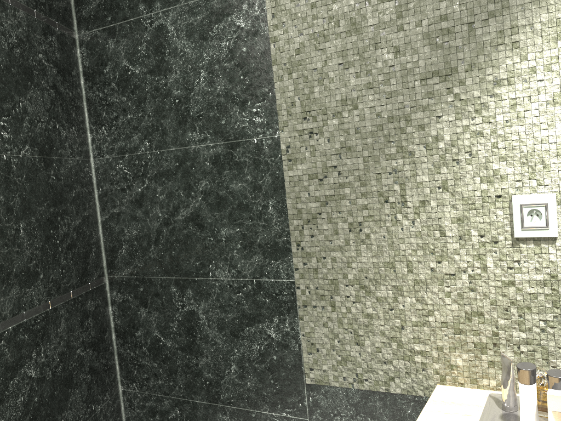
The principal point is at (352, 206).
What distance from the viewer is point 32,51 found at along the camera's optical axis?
1843mm

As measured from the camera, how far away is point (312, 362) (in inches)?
71.8

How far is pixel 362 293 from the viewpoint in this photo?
1.70 meters

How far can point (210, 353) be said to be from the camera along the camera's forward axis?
6.68ft

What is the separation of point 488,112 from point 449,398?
904 mm

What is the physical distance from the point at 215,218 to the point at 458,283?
101 cm

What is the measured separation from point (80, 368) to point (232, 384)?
0.63 metres

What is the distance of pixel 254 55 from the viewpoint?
5.89ft

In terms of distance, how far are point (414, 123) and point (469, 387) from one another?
0.89 m

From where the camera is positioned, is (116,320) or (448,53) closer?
(448,53)

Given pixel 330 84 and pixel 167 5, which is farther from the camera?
pixel 167 5

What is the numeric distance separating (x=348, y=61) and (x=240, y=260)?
883 mm

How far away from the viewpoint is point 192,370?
209cm

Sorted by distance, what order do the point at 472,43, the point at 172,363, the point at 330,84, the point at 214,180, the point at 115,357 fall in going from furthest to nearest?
the point at 115,357 > the point at 172,363 > the point at 214,180 > the point at 330,84 > the point at 472,43

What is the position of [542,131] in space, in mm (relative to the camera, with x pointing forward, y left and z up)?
(1406, -558, 222)

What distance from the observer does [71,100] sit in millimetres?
2091

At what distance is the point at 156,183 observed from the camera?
6.78 ft

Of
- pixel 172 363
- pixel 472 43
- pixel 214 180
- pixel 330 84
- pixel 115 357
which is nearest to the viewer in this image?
pixel 472 43

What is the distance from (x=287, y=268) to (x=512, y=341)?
840 mm

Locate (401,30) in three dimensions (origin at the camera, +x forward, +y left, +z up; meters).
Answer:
(1.55, -0.16, 0.57)

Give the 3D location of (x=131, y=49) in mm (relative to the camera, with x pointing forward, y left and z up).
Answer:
(2048, 945, 673)

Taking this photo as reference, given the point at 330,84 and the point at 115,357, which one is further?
the point at 115,357

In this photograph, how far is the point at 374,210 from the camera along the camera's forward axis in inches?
65.0
